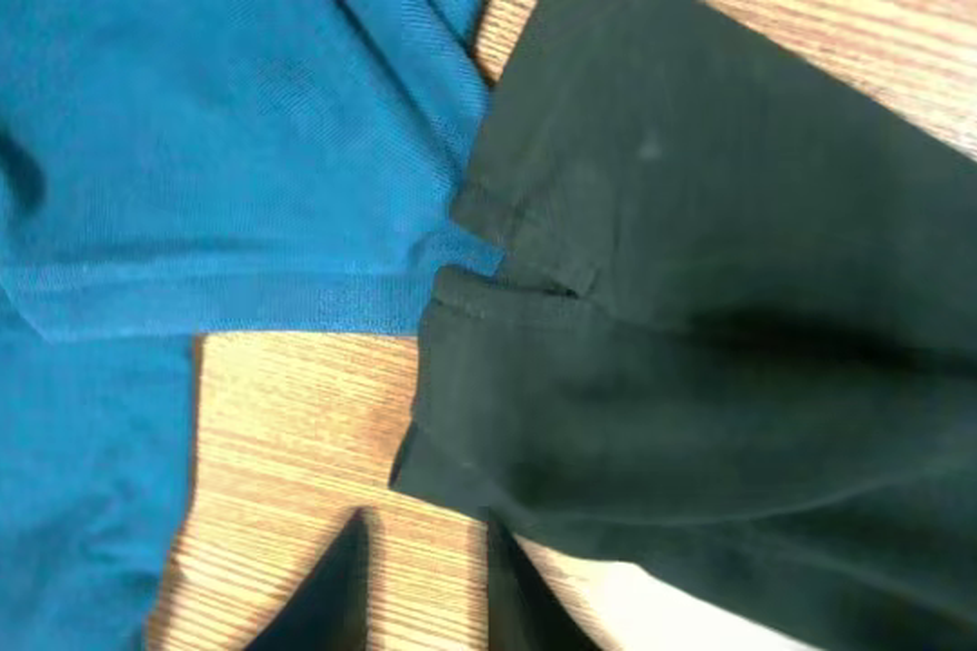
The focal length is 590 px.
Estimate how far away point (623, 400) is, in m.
0.176
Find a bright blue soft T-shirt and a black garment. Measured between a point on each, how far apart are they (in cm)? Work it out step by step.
Bright blue soft T-shirt: pixel (154, 170), depth: about 17.0 cm
Black garment: pixel (713, 398), depth: about 17.2 cm
Offset across the image: about 17.7 cm
Depth offset = 17.2 - 17.0 = 0.2 cm
Straight-line distance = sqrt(offset across the image^2 + depth offset^2) = sqrt(17.7^2 + 0.2^2) = 17.7 cm
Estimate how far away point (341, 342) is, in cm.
19.9
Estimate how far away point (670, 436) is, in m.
0.176
